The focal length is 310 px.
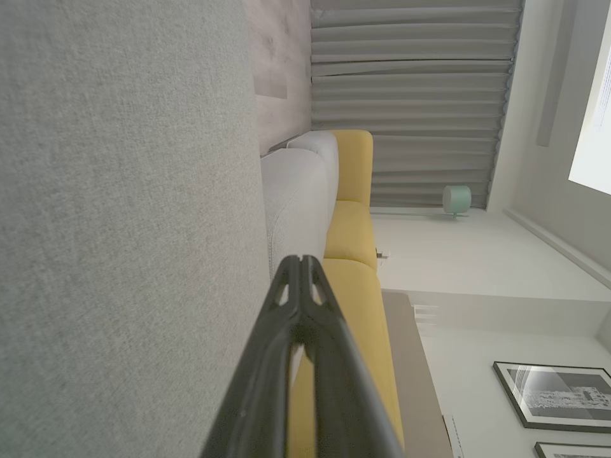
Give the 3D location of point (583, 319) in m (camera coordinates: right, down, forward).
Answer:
(1.784, 0.578, 1.934)

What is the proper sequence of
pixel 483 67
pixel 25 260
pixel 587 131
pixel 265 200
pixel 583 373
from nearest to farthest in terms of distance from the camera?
pixel 25 260 → pixel 265 200 → pixel 583 373 → pixel 587 131 → pixel 483 67

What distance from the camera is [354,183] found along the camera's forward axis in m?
2.872

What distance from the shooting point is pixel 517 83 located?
314.6 cm

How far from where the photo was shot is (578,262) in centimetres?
233.5

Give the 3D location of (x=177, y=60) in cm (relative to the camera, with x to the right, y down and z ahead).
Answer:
(-8.1, -10.7, 19.6)

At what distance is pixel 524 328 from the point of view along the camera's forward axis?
6.599 feet

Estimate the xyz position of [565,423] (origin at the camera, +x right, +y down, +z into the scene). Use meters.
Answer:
(1.212, 0.908, 1.363)

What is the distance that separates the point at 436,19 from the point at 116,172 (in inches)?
151.52

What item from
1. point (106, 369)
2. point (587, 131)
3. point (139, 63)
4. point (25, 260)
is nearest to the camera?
point (25, 260)

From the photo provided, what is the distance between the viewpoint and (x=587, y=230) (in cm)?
246.3

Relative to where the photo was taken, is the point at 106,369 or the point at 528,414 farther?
the point at 528,414

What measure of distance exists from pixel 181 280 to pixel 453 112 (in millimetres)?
3814

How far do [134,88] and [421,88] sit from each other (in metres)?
3.716

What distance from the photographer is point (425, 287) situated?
2.083 metres

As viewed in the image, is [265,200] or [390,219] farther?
[390,219]

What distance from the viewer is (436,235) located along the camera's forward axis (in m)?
2.960

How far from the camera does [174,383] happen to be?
0.190 m

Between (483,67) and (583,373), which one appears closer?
(583,373)

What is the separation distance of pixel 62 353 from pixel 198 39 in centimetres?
21.6

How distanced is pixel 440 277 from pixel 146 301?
2.306m

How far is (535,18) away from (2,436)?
4187 mm

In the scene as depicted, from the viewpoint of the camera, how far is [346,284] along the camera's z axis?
153.7cm
